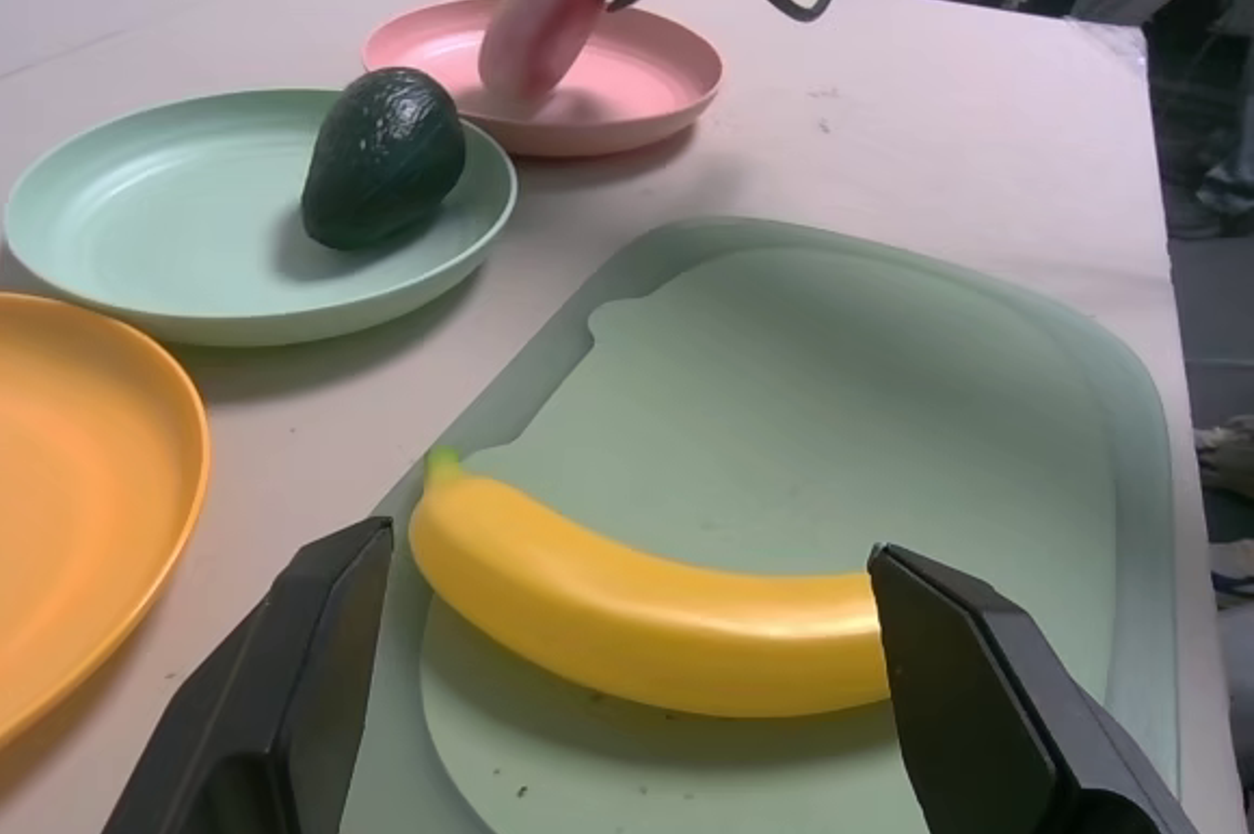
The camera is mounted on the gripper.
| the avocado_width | 6 centimetres |
